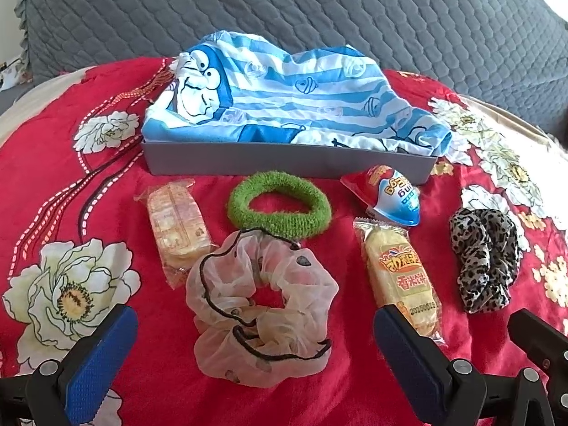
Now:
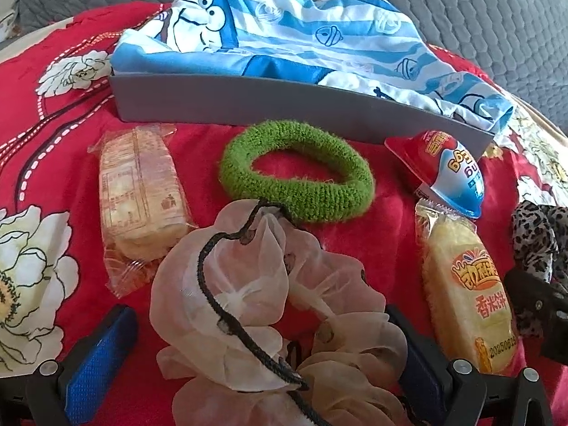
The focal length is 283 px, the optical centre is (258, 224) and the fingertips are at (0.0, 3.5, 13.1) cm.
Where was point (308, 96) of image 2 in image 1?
[284, 151]
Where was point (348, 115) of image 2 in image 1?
[315, 160]
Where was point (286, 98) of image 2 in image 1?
[269, 154]
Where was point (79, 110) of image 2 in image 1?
[116, 166]
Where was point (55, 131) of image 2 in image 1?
[101, 183]
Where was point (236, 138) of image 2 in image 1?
[237, 187]
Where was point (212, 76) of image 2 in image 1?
[217, 143]
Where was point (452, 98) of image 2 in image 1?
[403, 131]
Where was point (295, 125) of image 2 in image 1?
[276, 174]
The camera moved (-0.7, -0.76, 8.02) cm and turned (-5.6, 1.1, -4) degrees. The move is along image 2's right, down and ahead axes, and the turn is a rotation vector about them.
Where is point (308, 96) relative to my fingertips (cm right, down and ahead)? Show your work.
Same point in image 1: (284, 151)
Lens distortion: too large to triangulate
Depth ≈ 16.5 cm
Right of the camera ≈ 3.2 cm
Down from the camera ≈ -8.2 cm
Offset = (right, down, depth) − fingertips = (3.2, -8.2, 16.5) − (0.0, 3.5, 13.1) = (3.2, -11.7, 3.4) cm
Would closing now pinch that exact spot? no
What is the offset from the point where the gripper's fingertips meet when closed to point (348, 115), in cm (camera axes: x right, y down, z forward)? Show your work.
Same point in image 1: (315, 160)
Lens distortion: too large to triangulate
Depth ≈ 17.3 cm
Right of the camera ≈ 6.0 cm
Down from the camera ≈ -7.3 cm
Offset = (right, down, depth) − fingertips = (6.0, -7.3, 17.3) − (0.0, 3.5, 13.1) = (6.0, -10.8, 4.2) cm
Would closing now pinch that exact spot? no
